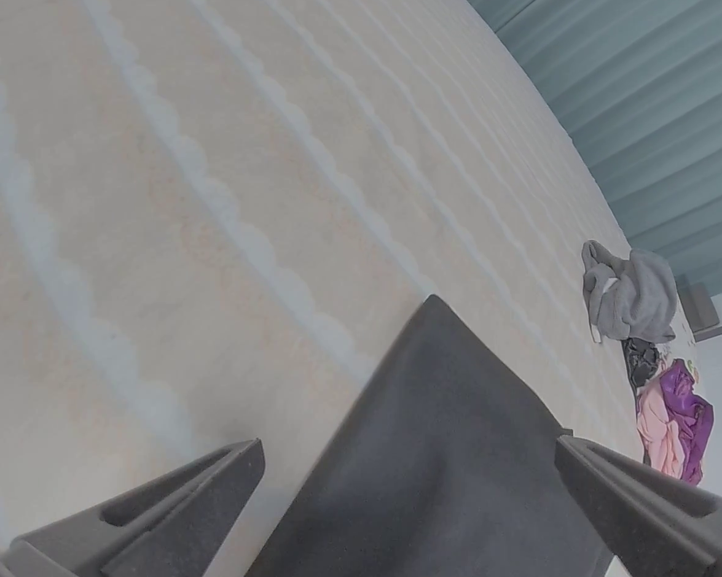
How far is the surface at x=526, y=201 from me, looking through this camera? 373mm, roughly.
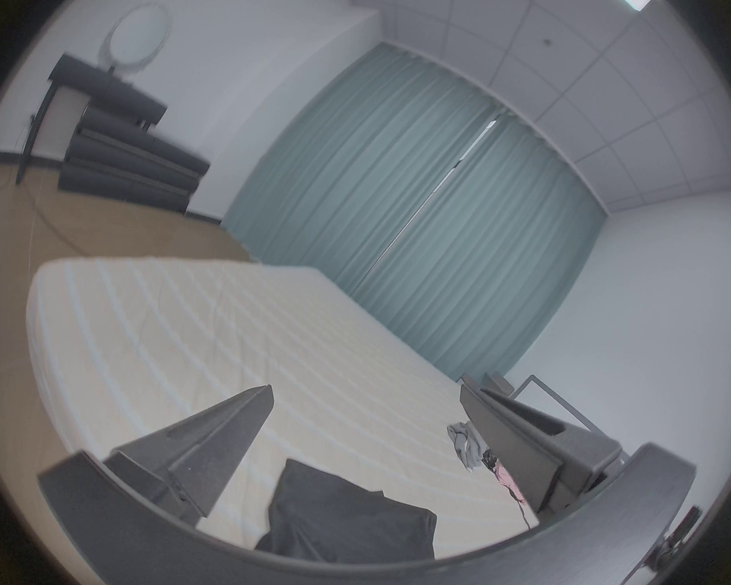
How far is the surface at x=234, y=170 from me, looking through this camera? 1587mm, roughly.
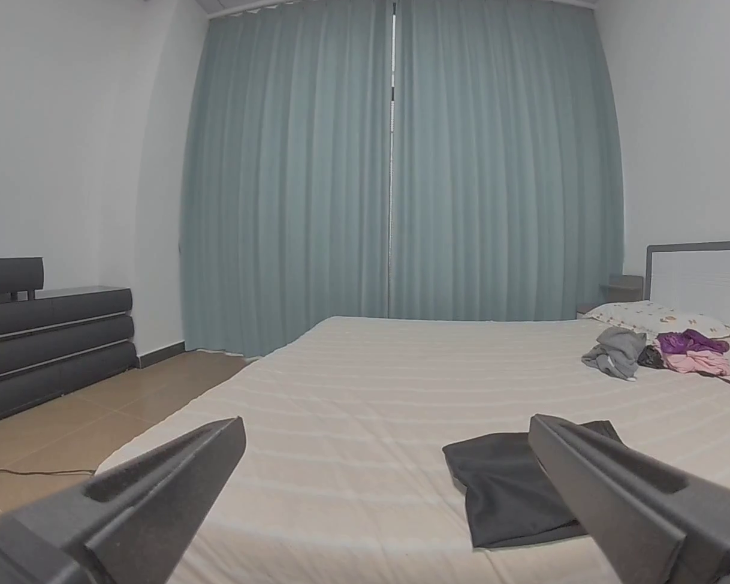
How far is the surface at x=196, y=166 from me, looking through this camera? 2145mm, roughly.
